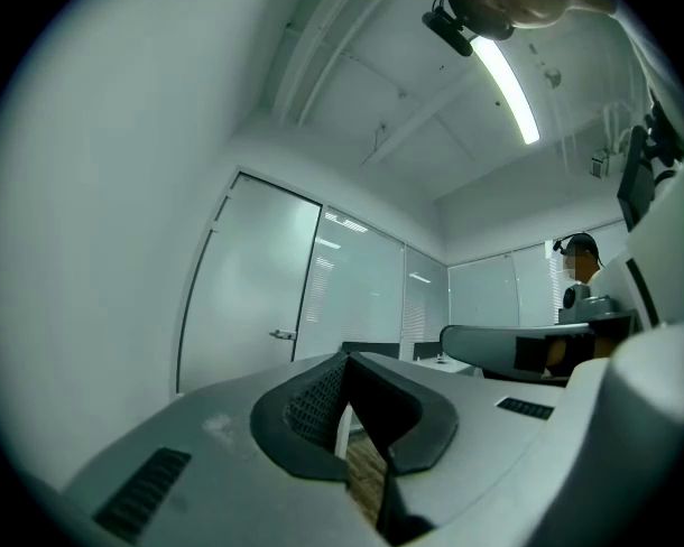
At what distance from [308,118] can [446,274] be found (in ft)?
11.21

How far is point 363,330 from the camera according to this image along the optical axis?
1.74 meters

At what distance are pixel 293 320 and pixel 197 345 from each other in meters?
0.79

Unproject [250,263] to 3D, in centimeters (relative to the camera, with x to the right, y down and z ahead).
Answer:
(-75.7, -7.7, 130.5)

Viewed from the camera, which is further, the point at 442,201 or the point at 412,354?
the point at 442,201

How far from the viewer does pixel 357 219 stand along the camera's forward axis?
6.364 feet

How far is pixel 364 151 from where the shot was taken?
2.32 metres

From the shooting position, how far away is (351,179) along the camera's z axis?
2.04 meters

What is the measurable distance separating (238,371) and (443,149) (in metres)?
3.77

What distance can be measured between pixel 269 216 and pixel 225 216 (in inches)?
15.16

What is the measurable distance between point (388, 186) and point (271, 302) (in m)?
2.34

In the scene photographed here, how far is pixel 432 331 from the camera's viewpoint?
234.3cm

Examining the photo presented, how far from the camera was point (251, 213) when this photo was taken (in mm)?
1360

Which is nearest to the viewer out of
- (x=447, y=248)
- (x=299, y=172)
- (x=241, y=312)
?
(x=241, y=312)

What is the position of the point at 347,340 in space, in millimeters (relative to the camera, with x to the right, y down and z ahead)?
(49, 665, 1619)

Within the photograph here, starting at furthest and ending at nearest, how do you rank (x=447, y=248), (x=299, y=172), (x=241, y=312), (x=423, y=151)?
(x=447, y=248) → (x=423, y=151) → (x=299, y=172) → (x=241, y=312)

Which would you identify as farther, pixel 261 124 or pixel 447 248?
pixel 447 248

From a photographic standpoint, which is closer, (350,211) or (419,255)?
(350,211)

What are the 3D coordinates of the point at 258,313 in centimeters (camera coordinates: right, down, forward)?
(-67.5, 32.4, 127.4)

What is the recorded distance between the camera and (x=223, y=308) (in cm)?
114.3

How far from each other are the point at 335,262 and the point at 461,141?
2663 millimetres

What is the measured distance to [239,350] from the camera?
114.0cm

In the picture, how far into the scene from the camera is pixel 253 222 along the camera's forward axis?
1362 mm
